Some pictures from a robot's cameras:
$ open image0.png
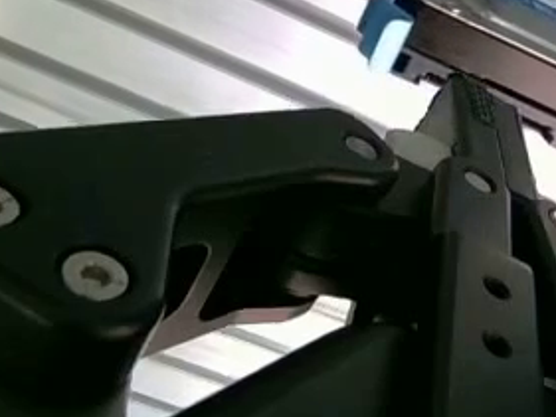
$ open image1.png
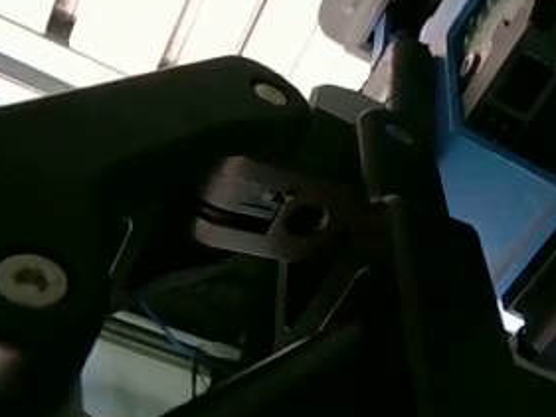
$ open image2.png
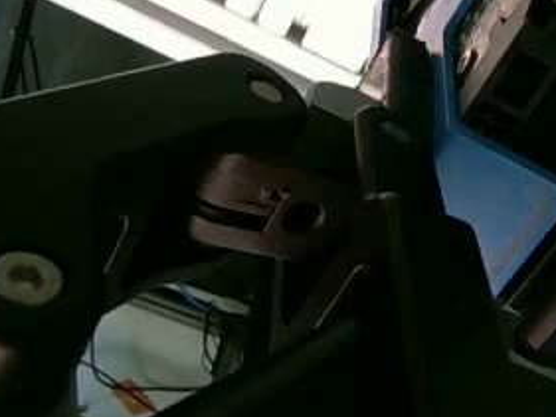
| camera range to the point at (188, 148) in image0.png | 9.9 centimeters. |
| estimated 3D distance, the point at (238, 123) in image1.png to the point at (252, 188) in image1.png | 0.9 centimeters. |
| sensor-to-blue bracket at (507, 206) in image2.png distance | 12.8 centimeters. |
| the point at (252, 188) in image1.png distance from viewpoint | 10.7 centimeters. |
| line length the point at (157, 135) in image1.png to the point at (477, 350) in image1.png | 4.5 centimeters. |
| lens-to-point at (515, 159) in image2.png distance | 12.4 centimeters. |
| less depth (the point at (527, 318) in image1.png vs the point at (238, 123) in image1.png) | The point at (238, 123) in image1.png. |
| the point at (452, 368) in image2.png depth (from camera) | 7.6 centimeters. |
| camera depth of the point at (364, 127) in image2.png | 11.1 centimeters. |
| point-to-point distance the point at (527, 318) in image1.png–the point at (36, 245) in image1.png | 8.2 centimeters. |
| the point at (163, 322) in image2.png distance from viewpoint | 142.7 centimeters. |
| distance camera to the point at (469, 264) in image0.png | 9.3 centimeters. |
